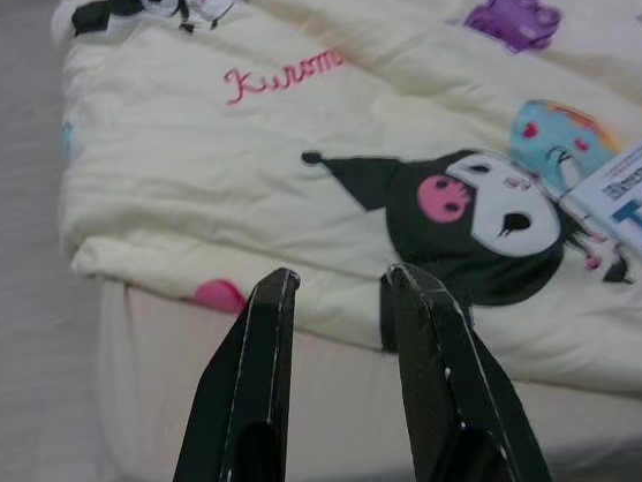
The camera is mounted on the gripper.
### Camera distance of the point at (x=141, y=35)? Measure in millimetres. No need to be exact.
493

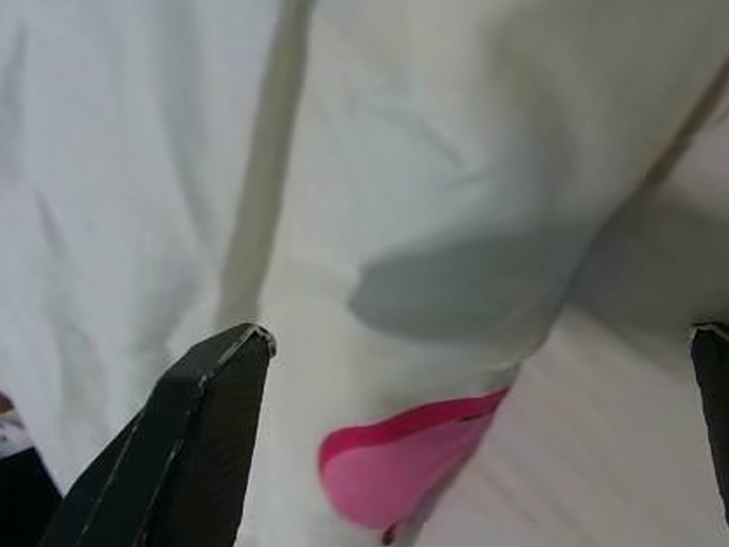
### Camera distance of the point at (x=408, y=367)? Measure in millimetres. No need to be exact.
113

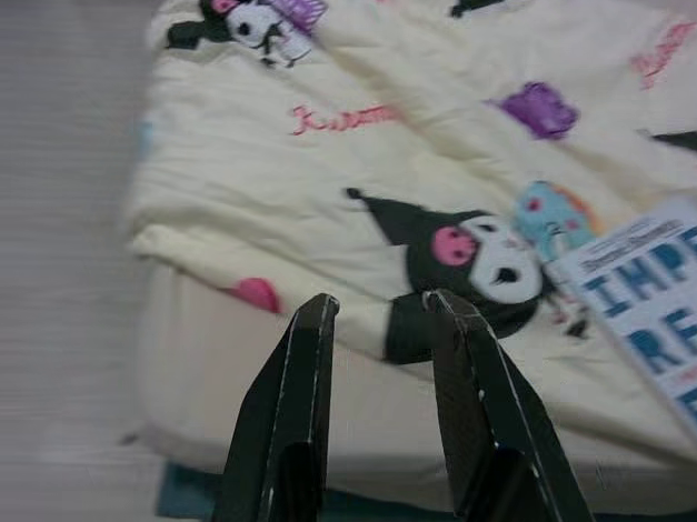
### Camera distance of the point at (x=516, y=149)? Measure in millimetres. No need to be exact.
505

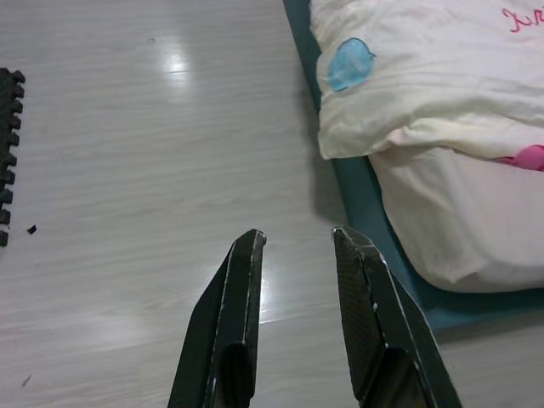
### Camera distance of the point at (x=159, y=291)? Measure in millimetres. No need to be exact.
744

